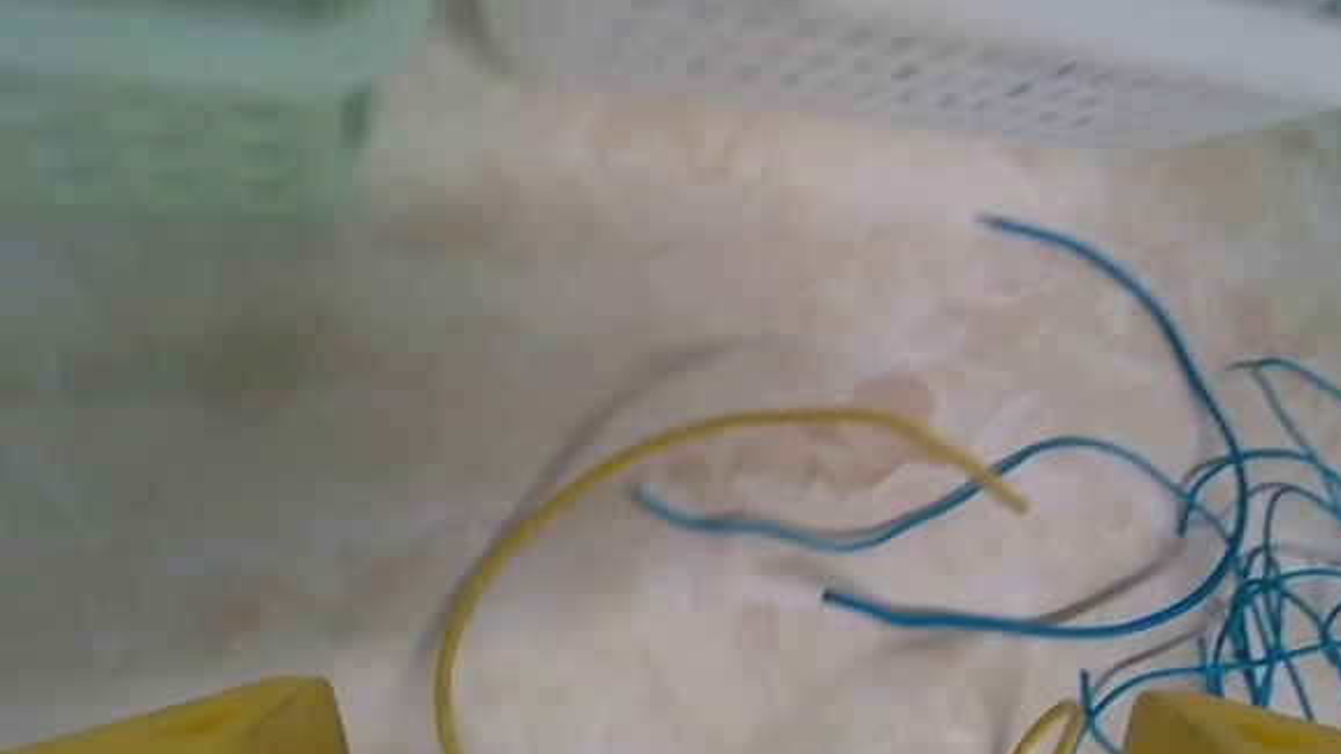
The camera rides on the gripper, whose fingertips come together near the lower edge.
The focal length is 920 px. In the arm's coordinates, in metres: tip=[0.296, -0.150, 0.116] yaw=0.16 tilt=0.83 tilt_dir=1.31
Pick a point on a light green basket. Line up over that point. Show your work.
Light green basket: pixel (186, 54)
Going straight down, the gripper lands at: (526, 696)
Offset right in the picture ≈ -0.064 m
Offset up in the picture ≈ 0.075 m
Picture right, in the arm's axes = (cos(yaw), sin(yaw)) = (cos(0.16), sin(0.16)) = (0.987, 0.159)
Picture up, in the arm's axes = (-sin(yaw), cos(yaw)) = (-0.159, 0.987)
Move = offset right × picture right + offset up × picture up = -0.064 × (0.987, 0.159) + 0.075 × (-0.159, 0.987) = (-0.075, 0.064) m
New position = tip + move = (0.296, -0.150) + (-0.075, 0.064) = (0.221, -0.086) m
Length of the move = √((-0.075)² + 0.064²) = 0.099 m
Lined up to begin with (within 0.02 m)? 0.099 ≥ 0.02, so no
